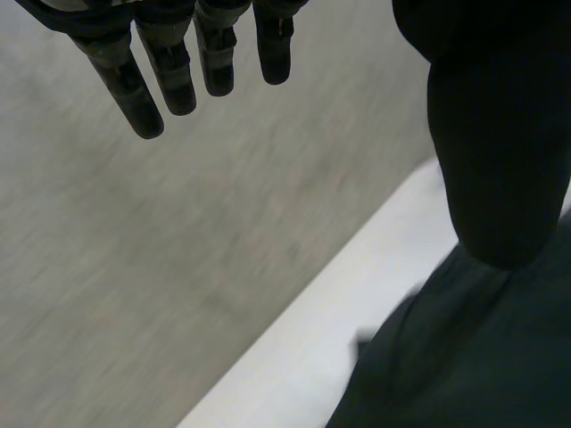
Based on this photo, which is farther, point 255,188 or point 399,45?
point 399,45

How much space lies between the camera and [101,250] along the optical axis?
55.3 centimetres

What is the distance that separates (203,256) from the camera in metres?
0.627

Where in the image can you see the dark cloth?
(463, 358)

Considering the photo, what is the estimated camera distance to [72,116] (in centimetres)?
56.7

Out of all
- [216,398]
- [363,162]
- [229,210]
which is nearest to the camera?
[216,398]

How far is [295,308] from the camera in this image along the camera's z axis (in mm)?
646

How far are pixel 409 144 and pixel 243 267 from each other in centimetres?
56.7

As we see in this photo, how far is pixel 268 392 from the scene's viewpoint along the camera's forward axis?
463mm

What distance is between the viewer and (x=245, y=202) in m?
0.682

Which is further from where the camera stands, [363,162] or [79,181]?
[363,162]

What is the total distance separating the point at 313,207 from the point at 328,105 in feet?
0.836

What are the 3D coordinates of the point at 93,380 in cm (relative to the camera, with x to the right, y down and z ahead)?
(-28.8, 24.4, 51.8)

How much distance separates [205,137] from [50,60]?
273mm

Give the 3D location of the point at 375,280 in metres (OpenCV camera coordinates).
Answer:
(0.135, 0.097, 0.535)

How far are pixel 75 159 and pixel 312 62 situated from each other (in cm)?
55.1

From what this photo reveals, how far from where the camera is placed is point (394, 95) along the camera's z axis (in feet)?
3.066

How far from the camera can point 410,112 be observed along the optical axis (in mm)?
953
